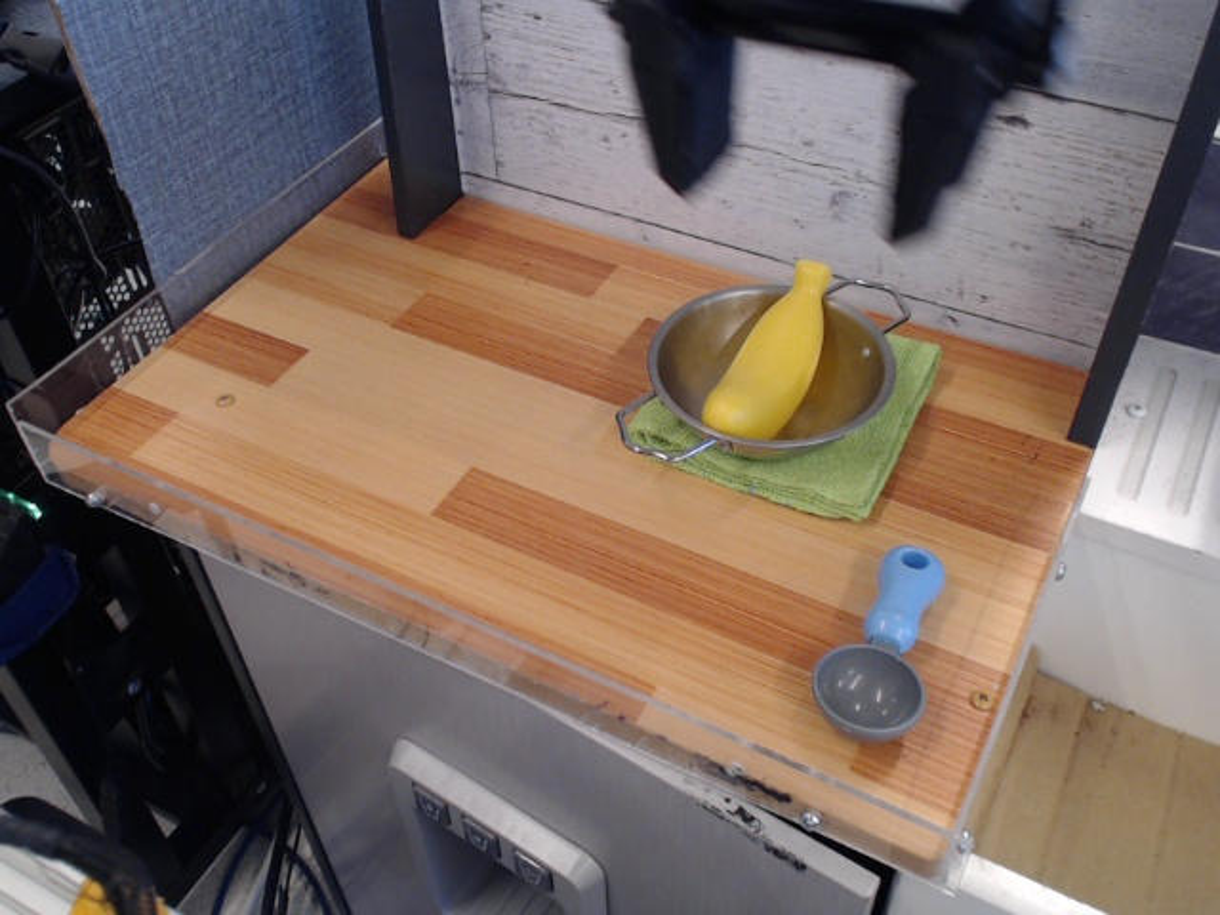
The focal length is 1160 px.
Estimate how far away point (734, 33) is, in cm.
25.5
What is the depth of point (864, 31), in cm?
23.9
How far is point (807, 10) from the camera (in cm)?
24.3
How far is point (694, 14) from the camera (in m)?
0.257
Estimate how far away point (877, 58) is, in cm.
24.2
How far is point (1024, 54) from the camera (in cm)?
22.6
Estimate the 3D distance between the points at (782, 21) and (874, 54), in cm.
2.1
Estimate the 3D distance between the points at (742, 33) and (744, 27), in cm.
0.2
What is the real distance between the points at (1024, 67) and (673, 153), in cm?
8.3
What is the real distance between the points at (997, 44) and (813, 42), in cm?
3.9
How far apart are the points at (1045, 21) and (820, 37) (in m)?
0.045
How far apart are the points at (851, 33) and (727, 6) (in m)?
0.028
